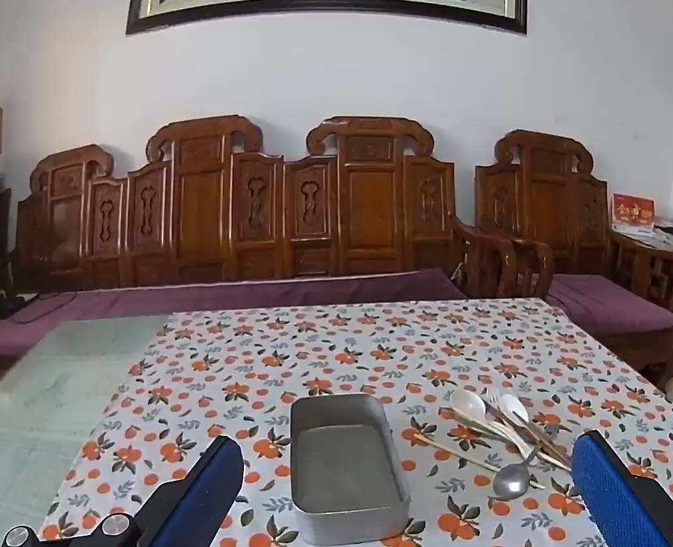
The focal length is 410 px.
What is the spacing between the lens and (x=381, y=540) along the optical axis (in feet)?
1.170

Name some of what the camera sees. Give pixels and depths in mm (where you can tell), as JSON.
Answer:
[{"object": "glass table", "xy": [32, 403]}, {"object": "tablecloth", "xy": [342, 350], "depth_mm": 786}, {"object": "metal spoon", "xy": [512, 480], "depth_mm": 408}, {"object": "empty grey metal tray", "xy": [303, 495]}]

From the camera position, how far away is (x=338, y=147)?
163.2cm

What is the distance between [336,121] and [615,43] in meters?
1.536

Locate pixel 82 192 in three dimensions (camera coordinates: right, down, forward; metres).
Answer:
(-1.193, -0.402, 1.601)

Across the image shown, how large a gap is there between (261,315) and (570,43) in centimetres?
188.5

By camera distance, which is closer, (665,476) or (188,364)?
(665,476)

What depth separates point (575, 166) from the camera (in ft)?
5.425

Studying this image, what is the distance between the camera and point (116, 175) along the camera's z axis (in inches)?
64.85

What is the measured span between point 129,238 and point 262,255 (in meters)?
0.619

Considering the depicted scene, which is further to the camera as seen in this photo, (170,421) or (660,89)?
(660,89)

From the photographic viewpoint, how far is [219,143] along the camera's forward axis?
1602 millimetres

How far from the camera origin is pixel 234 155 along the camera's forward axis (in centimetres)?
161.4

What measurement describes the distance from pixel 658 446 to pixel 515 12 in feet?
6.119

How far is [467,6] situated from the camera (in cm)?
148.9

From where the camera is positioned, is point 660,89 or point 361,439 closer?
point 361,439

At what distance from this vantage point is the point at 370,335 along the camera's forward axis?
33.44 inches

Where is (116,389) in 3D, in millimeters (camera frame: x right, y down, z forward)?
(-417, 195, 653)
